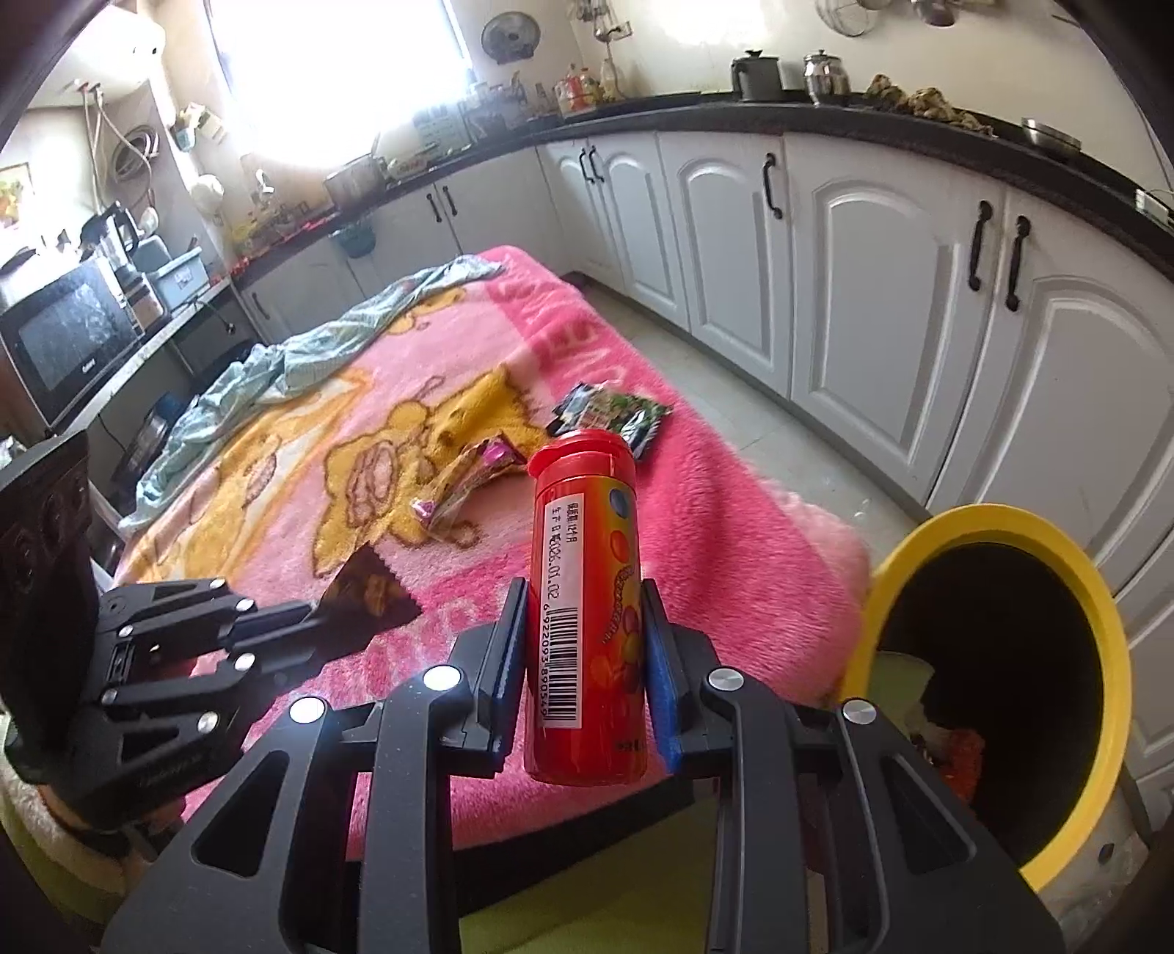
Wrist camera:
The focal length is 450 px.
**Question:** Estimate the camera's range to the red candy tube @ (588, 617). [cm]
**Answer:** 9.8cm

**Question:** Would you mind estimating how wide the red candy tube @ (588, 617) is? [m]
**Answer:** 0.027m

